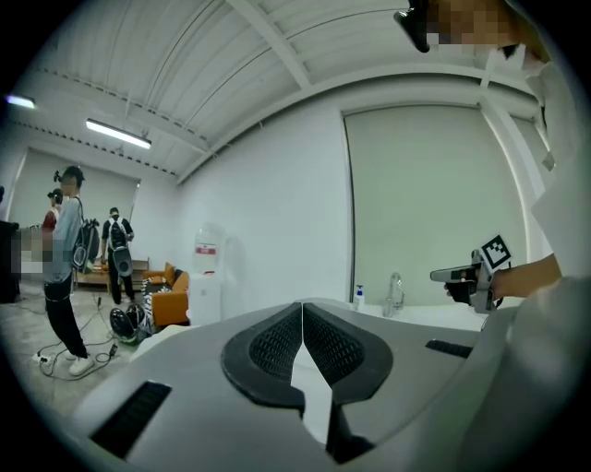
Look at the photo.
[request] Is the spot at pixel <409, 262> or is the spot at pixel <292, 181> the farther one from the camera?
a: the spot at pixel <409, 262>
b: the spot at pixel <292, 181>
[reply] b
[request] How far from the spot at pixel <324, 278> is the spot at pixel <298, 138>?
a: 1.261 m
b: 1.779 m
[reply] a
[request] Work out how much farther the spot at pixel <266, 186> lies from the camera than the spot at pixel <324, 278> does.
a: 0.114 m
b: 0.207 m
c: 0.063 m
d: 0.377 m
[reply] d
